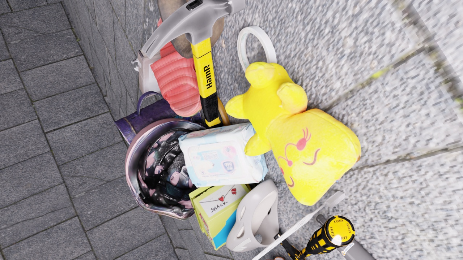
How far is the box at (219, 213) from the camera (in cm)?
79.0
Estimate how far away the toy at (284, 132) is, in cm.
46.0
